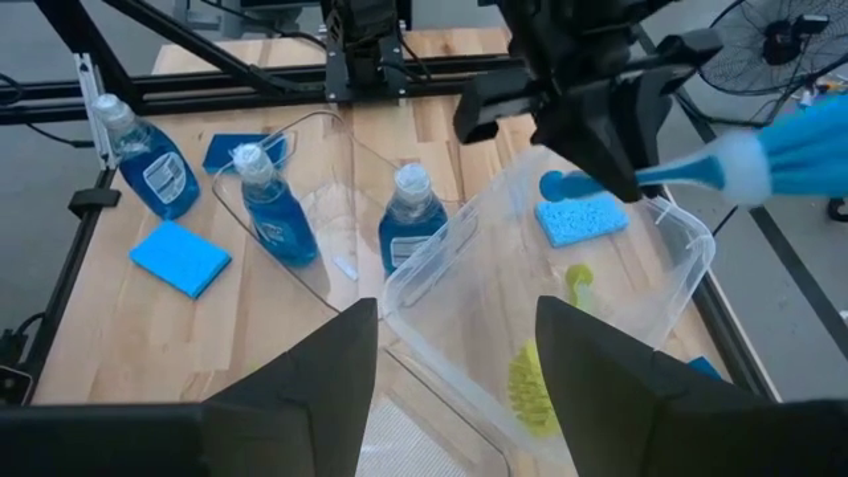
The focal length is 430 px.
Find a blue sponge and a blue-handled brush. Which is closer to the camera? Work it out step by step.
Blue sponge: pixel (187, 260), depth ~ 50.8 cm
Blue-handled brush: pixel (787, 159), depth ~ 19.0 cm
Comparison: 19.0 < 50.8
Closer: blue-handled brush
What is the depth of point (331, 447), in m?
0.068
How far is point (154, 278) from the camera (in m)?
0.508
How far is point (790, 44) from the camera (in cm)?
162.0
